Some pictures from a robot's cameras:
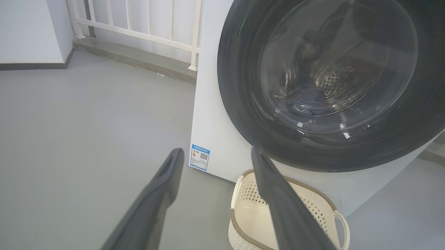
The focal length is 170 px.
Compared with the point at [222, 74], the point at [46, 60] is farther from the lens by 67.1 cm.
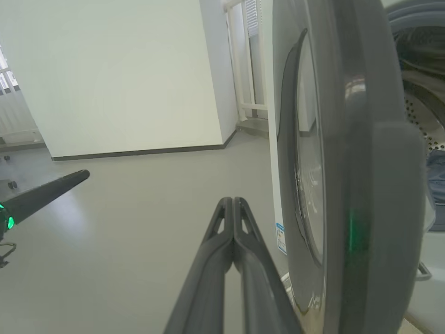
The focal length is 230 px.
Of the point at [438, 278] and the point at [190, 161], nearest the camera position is the point at [438, 278].
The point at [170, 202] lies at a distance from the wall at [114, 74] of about 113.5 cm.
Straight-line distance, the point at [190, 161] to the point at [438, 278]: 151.6 cm.
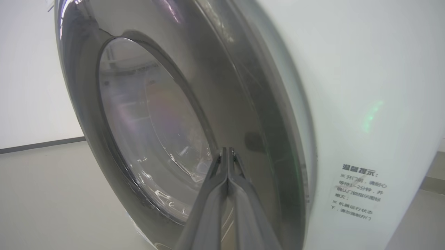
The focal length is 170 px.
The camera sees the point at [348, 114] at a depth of 9.8 cm.
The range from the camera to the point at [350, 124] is 9.9 cm.
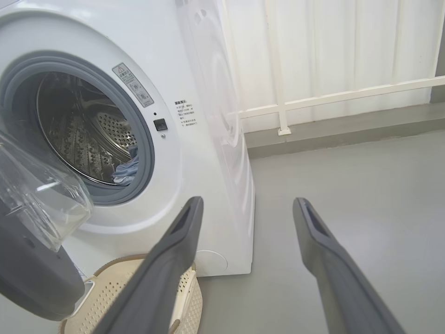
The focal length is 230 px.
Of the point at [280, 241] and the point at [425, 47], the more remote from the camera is the point at [425, 47].
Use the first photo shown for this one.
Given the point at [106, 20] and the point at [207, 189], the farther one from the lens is the point at [106, 20].
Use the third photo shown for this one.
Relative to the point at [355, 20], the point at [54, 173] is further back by 94.5 cm.
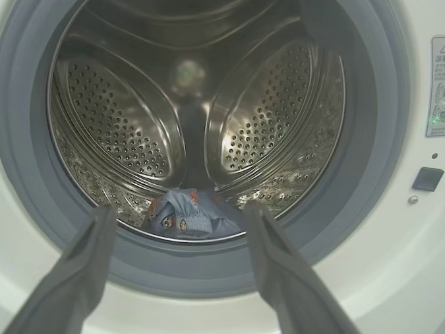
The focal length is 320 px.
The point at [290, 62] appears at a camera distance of 50.3 cm.
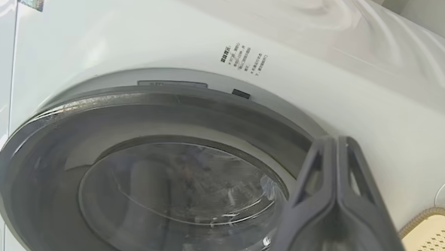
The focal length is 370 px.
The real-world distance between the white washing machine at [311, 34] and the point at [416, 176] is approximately 24.9 cm.
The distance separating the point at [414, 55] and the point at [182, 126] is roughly 36.4 cm.
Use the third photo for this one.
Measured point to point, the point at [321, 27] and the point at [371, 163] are 8.6 cm apart.
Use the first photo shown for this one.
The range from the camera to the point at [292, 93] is 41.4 cm.
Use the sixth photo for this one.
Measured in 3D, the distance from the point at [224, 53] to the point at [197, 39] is 3.1 cm.
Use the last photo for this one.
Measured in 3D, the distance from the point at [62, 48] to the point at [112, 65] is 5.1 cm.
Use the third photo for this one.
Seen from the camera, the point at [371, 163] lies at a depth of 9.9 cm.
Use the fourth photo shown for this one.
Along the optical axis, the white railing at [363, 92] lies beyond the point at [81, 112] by 29.8 cm.
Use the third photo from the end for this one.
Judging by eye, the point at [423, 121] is 95.3 cm from the camera.
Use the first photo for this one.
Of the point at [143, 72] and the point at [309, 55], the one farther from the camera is the point at [143, 72].
